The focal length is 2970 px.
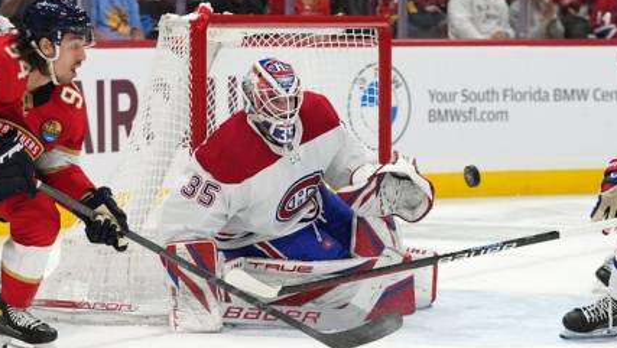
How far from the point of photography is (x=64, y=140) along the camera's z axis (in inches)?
315

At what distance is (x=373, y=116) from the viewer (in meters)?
11.9

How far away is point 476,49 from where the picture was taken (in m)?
15.6

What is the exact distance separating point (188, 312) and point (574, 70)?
7318 mm

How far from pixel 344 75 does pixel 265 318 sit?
9.69ft

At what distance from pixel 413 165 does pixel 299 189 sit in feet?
1.26

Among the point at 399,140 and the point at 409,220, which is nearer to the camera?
the point at 409,220

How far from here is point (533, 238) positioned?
26.9 feet

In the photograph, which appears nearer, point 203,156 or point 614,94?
point 203,156

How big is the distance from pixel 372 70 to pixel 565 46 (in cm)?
344

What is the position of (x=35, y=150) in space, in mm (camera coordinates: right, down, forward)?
(-719, -61, 7830)

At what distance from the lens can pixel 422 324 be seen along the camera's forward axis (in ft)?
29.8

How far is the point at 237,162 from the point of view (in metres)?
8.52

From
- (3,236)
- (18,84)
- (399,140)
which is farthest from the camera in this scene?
(399,140)

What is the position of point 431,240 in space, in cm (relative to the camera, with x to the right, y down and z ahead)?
(52, 28, 1255)

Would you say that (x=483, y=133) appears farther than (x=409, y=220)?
Yes

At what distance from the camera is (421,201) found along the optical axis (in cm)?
874

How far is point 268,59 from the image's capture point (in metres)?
8.42

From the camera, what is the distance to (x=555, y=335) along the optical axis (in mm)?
8756

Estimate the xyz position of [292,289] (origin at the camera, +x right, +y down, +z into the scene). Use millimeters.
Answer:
(-45, 327, 8406)

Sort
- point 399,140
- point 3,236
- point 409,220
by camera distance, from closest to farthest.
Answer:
point 409,220
point 3,236
point 399,140

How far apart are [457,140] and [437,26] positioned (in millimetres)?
677

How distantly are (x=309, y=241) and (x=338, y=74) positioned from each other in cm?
267
